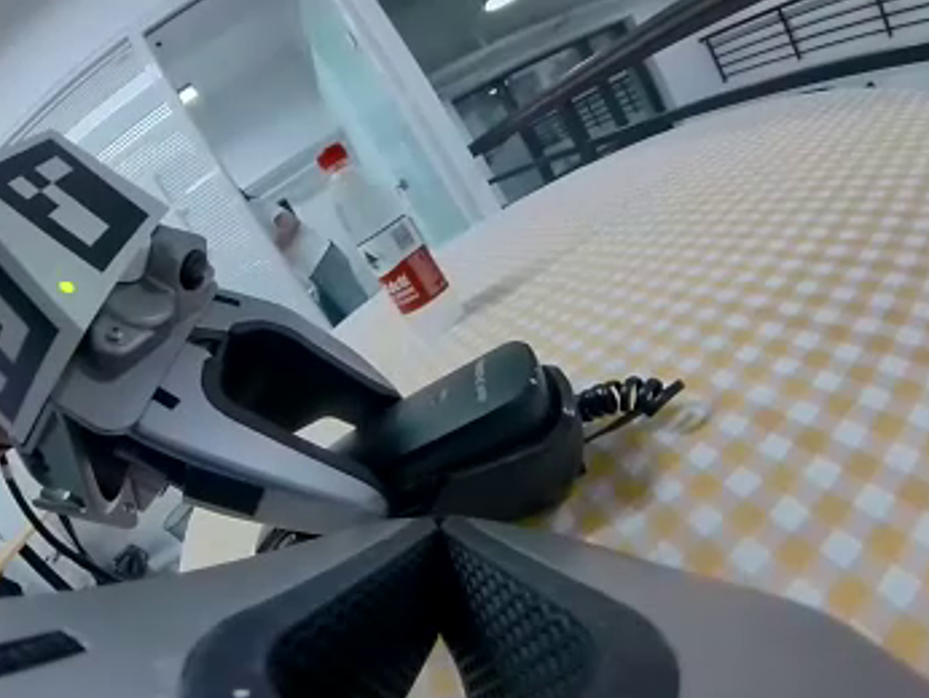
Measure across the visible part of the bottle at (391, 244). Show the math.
Physical size ≈ 19.2 cm
Edges: (328, 145), (428, 301)
Size in the image = √((428 - 328)² + (301 - 145)²) = 185 px
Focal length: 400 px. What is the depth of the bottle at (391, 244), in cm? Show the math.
Distance = focal length × physical size / size in the image = 400 × 19.2 / 185 = 41.5 cm
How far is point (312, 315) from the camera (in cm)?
189.9
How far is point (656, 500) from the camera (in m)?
0.14
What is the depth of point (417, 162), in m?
2.06
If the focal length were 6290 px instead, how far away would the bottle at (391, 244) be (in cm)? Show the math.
Distance = focal length × physical size / size in the image = 6290 × 19.2 / 185 = 652.8 cm
